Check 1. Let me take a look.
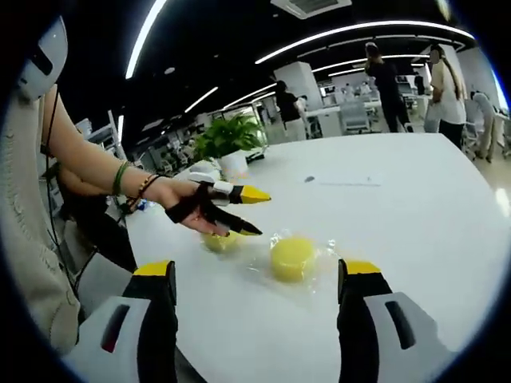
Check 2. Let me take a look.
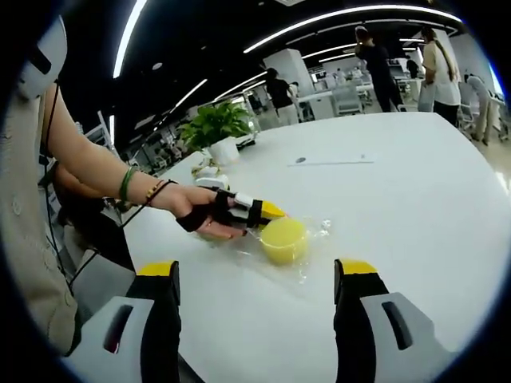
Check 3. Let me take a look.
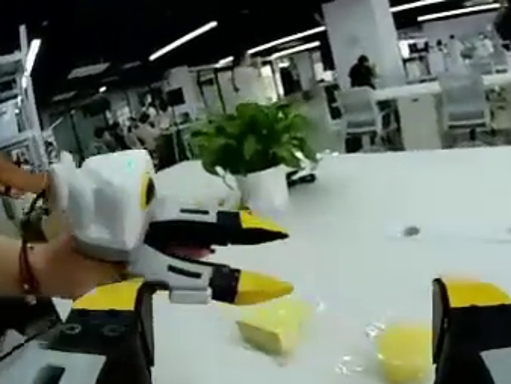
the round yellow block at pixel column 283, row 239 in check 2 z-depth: 0.25 m
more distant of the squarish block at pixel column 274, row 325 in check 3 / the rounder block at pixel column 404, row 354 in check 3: the squarish block
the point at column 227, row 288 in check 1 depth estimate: 0.28 m
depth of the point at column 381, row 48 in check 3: 4.75 m
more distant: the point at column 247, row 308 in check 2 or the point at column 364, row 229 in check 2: the point at column 364, row 229 in check 2
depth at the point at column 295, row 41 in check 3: 5.22 m
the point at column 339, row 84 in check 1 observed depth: 4.52 m
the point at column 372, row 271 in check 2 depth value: 0.08 m
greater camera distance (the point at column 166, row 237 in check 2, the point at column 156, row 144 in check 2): the point at column 156, row 144 in check 2
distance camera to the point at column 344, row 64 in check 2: 3.98 m
